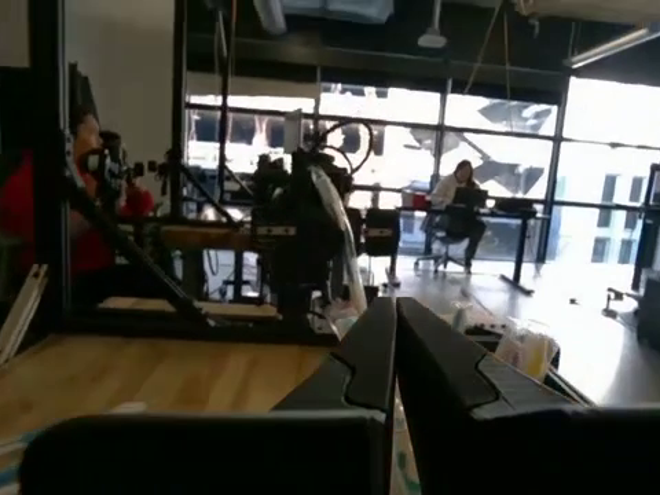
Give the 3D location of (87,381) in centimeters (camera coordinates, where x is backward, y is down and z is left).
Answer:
(-56.0, 16.2, 29.2)

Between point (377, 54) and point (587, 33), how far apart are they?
1971 mm

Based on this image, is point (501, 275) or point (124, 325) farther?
point (501, 275)

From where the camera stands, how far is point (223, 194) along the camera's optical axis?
2546 millimetres

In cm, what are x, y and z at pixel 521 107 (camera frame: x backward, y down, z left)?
(-410.0, -132.2, -181.7)

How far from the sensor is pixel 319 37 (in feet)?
13.075

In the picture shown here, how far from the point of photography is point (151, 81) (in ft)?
11.244

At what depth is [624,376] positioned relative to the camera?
246.3 centimetres

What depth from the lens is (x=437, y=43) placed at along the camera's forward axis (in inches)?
151.79

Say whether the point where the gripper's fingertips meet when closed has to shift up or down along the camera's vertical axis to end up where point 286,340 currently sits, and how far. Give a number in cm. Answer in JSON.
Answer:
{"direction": "down", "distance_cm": 12.6}

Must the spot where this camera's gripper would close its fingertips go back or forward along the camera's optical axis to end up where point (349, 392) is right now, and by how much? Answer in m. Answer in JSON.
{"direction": "back", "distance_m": 0.046}

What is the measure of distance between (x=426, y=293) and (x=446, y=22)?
2.441 m

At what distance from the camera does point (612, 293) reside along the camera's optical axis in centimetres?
369.0

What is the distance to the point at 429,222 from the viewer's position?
4199 millimetres

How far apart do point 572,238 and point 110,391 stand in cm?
449.0

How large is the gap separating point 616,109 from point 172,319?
465.0 centimetres

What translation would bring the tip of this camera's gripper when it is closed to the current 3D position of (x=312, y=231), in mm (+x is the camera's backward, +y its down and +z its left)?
(-433, -36, 38)

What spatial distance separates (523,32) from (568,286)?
2.401 metres

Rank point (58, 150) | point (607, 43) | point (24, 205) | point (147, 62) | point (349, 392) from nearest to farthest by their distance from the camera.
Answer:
point (349, 392), point (58, 150), point (24, 205), point (147, 62), point (607, 43)

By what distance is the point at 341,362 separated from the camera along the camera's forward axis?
72mm

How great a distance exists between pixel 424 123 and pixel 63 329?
3911mm

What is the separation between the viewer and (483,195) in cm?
409.9

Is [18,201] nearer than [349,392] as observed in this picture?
No

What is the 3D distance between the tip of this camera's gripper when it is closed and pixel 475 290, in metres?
3.986

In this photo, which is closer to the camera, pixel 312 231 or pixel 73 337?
pixel 312 231

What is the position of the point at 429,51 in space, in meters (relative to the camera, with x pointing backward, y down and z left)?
(-4.014, -1.792, -0.914)

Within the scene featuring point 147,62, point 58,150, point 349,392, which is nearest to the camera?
point 349,392
